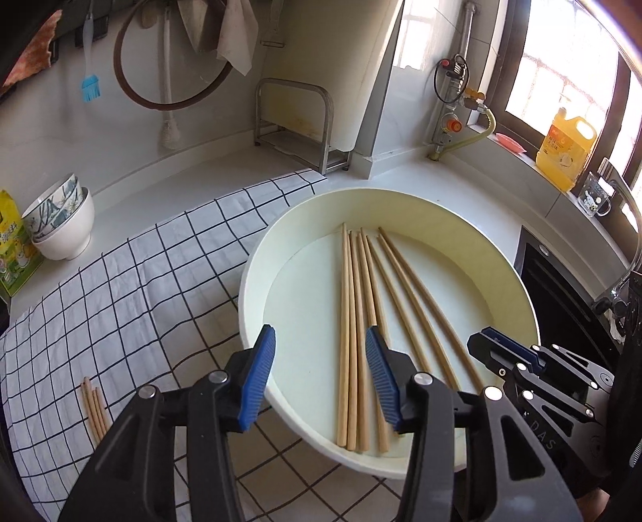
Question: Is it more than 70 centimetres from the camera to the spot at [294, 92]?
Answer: No.

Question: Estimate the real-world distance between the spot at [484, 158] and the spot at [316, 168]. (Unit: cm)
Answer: Approximately 47.1 centimetres.

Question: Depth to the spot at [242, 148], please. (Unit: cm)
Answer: Approximately 49.6 centimetres.

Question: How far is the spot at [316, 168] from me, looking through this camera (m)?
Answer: Approximately 0.424 metres.

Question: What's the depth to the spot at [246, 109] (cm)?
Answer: Approximately 44.0 centimetres.

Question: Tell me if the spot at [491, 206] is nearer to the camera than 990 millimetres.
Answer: Yes.

